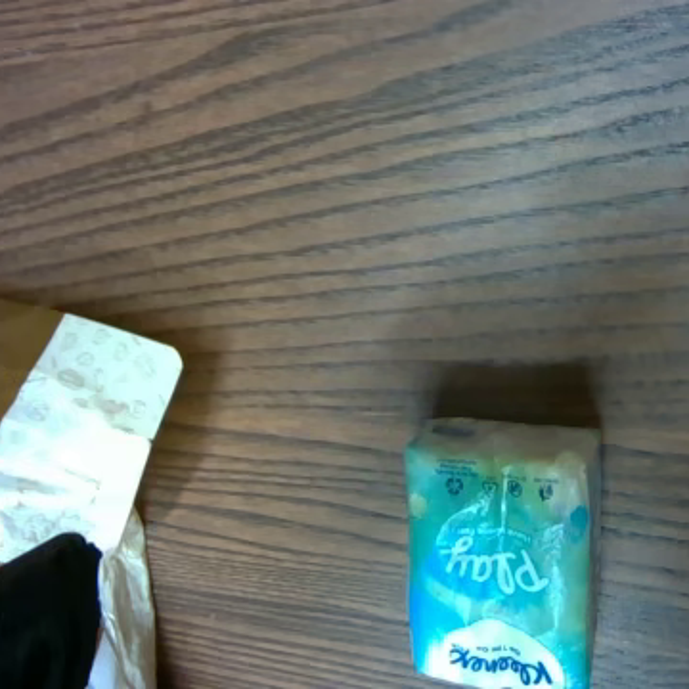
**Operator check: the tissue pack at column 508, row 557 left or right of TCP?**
Right.

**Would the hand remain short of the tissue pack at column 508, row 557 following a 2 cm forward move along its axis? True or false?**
True.

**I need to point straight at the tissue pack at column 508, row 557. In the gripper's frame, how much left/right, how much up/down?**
1.9 cm to the right, then 3.8 cm down.

